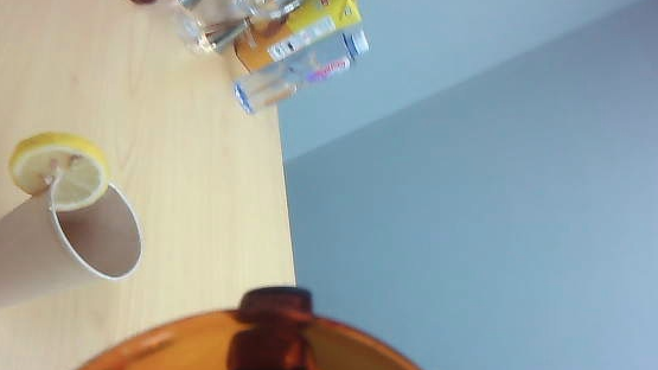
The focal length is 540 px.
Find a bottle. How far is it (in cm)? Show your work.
Pixel: (331, 55)
Edges: (238, 100), (366, 39)
Apparent size = √((366 - 238)² + (100 - 39)²) = 142 px
Actual size ≈ 23.9 cm
Distance = focal length · actual size / apparent size = 540 · 23.9 / 142 = 90.9 cm
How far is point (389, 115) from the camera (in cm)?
267.4
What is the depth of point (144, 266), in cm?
52.4
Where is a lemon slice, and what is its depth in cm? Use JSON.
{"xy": [68, 158], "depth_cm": 32.1}
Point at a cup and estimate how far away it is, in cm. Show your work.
Pixel: (40, 250)
Edges: (37, 195), (59, 290)
Apparent size = √((59 - 37)² + (290 - 195)²) = 98 px
Actual size ≈ 6.1 cm
Distance = focal length · actual size / apparent size = 540 · 6.1 / 98 = 33.6 cm
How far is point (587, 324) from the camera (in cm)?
171.1
